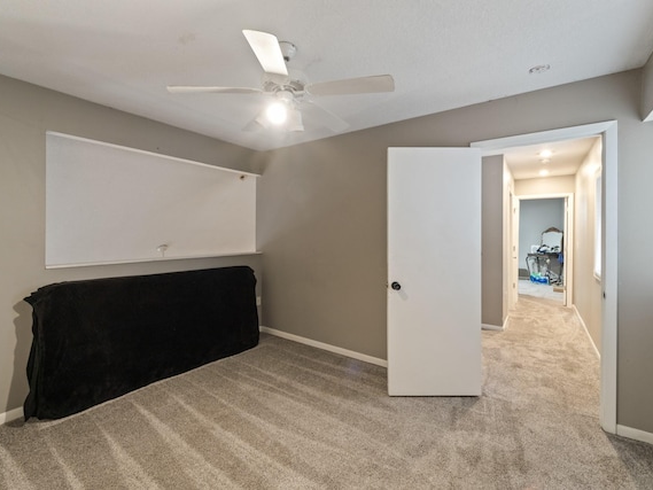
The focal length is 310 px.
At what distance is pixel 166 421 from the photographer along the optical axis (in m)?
2.16

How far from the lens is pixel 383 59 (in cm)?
198

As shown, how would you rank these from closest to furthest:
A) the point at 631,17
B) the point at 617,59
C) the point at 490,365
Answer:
1. the point at 631,17
2. the point at 617,59
3. the point at 490,365

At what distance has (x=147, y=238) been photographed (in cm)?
309

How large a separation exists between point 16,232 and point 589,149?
19.6 feet

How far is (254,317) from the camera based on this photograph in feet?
12.2

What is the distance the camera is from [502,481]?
169cm

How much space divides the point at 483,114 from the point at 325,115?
1360mm

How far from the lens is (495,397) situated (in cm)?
258

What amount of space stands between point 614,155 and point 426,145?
1297mm

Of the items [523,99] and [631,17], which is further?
[523,99]

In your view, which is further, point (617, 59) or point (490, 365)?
point (490, 365)

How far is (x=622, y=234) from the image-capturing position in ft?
6.92

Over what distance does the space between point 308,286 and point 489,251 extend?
8.55 ft

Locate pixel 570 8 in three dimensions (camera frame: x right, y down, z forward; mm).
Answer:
(1183, -1149, 1558)

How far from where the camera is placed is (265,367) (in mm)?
3073

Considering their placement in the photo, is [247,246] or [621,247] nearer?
[621,247]

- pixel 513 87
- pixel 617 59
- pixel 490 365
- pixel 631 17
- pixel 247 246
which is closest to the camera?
pixel 631 17

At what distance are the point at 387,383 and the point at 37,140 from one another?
3438 mm

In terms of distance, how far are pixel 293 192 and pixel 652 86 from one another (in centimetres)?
303

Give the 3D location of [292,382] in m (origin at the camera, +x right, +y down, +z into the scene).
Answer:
(-0.31, 1.23, 2.76)

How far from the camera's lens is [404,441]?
6.58 ft

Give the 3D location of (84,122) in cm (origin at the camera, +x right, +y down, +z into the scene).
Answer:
(-202, -102, 250)
